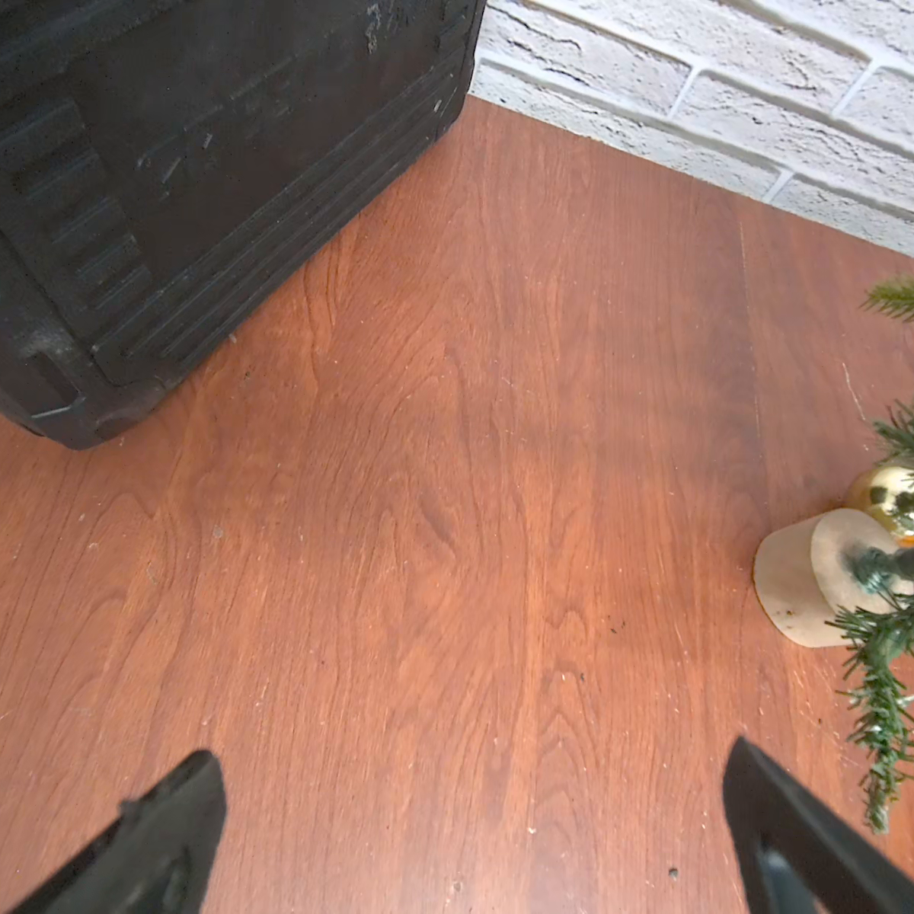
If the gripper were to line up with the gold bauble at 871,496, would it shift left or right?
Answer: Right
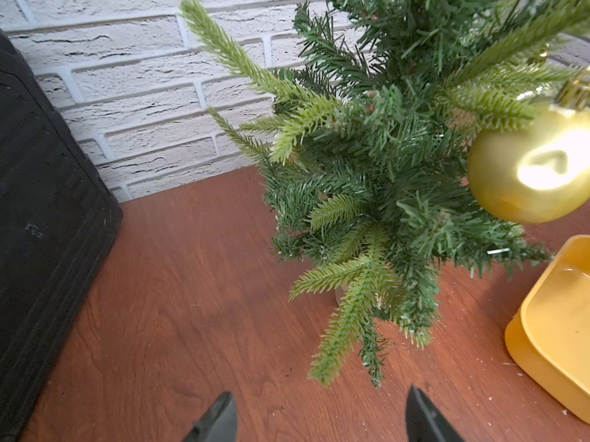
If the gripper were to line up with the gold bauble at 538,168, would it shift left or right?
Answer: Right
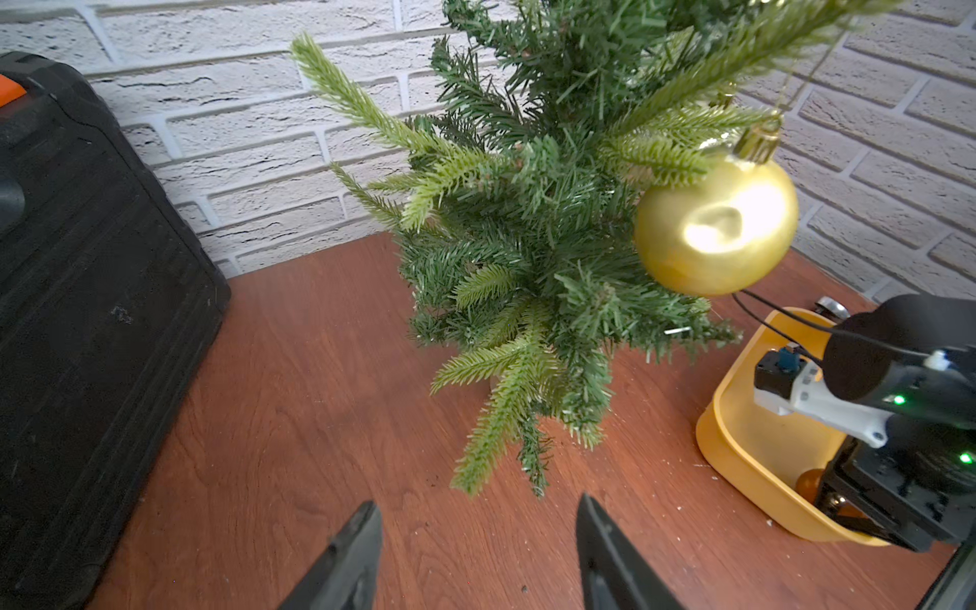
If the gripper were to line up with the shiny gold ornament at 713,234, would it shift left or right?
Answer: Right
